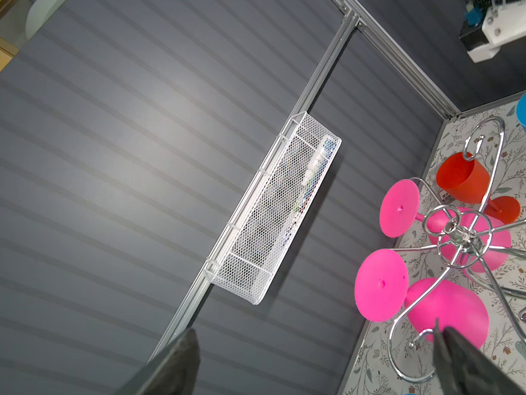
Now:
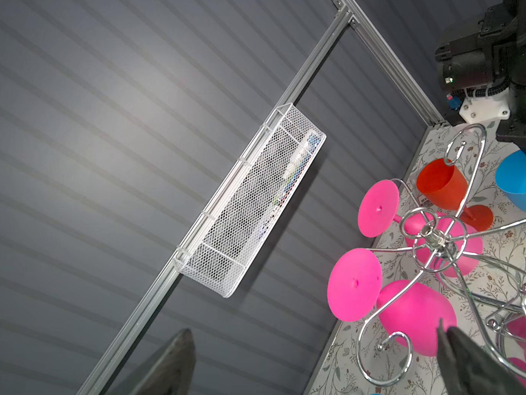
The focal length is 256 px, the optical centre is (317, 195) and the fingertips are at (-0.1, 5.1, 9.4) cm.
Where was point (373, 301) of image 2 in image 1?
[400, 301]
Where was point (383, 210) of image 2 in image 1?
[405, 210]
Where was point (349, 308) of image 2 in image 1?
[377, 309]
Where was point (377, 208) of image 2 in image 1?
[398, 208]
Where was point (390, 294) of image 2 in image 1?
[417, 293]
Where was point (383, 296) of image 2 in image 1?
[410, 295]
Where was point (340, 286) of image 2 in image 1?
[367, 288]
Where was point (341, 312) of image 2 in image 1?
[369, 313]
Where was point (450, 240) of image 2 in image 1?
[475, 235]
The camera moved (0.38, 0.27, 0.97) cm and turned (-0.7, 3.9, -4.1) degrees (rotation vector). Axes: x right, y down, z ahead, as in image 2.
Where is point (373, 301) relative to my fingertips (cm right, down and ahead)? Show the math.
Match in image 1: (400, 301)
Lens distortion: small
Corrected for the turn = (400, 301) rotated by (0.7, -3.9, 4.1) degrees = (373, 300)
Disparity in y = 300 - 301 = -1 px, too small to triangulate
Depth by eye: about 25.0 cm
Right of the camera: about 5.5 cm
Down from the camera: about 9.7 cm
From the fingertips = (right, down, depth) - fingertips = (5.5, 9.7, 25.0) - (-0.1, 5.1, 9.4) = (5.6, 4.6, 15.6) cm
Between the fingers? no
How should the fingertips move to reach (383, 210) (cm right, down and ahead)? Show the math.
Match in image 1: (405, 210)
Lens distortion: small
Corrected for the turn = (405, 210) rotated by (0.7, -3.9, 4.1) degrees = (385, 212)
Disparity in x = 385 - 383 = 2 px, too small to triangulate
Depth by eye: about 33.0 cm
Right of the camera: about 8.6 cm
Down from the camera: about 1.8 cm
From the fingertips = (right, down, depth) - fingertips = (8.6, 1.8, 33.0) - (-0.1, 5.1, 9.4) = (8.7, -3.3, 23.6) cm
Between the fingers? no
